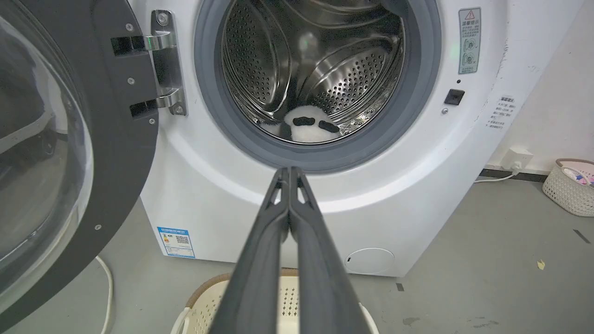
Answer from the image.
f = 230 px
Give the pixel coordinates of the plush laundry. (309, 131)
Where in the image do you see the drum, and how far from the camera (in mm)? (361, 79), 661 millimeters
